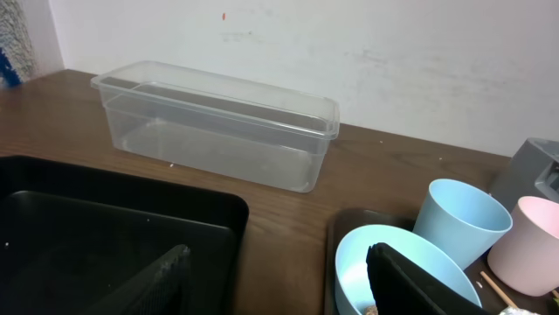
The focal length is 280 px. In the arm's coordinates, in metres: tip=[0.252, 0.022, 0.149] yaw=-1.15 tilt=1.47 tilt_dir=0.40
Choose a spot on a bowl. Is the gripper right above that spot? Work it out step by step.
Bowl: at (355, 268)
Where the gripper would land: below the image
Gap right in the image ≈ 0.102 m
Gap up in the image ≈ 0.118 m
Image right, in the arm's axes = (cos(yaw), sin(yaw)) = (cos(-1.15), sin(-1.15)) = (0.408, -0.913)
Image up, in the arm's axes = (-sin(yaw), cos(yaw)) = (0.913, 0.408)
Move = gap right × image right + gap up × image up = 0.102 × (0.408, -0.913) + 0.118 × (0.913, 0.408) = (0.149, -0.045) m
Target = tip + move = (0.252, 0.022) + (0.149, -0.045) = (0.401, -0.023) m
Distance to move = √(0.149² + (-0.045)²) = 0.156 m
Lined up (within 0.02 m)? 0.156 ≥ 0.02, so no
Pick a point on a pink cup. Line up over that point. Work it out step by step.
Pink cup: at (528, 245)
Where the gripper would land: below the image
Gap right in the image ≈ 0.264 m
Gap up in the image ≈ 0.125 m
Image right, in the arm's axes = (cos(yaw), sin(yaw)) = (cos(-1.15), sin(-1.15)) = (0.408, -0.913)
Image up, in the arm's axes = (-sin(yaw), cos(yaw)) = (0.913, 0.408)
Move = gap right × image right + gap up × image up = 0.264 × (0.408, -0.913) + 0.125 × (0.913, 0.408) = (0.222, -0.190) m
Target = tip + move = (0.252, 0.022) + (0.222, -0.190) = (0.474, -0.168) m
Distance to move = √(0.222² + (-0.190)²) = 0.292 m
Already lined up (within 0.02 m)? 0.292 ≥ 0.02, so no
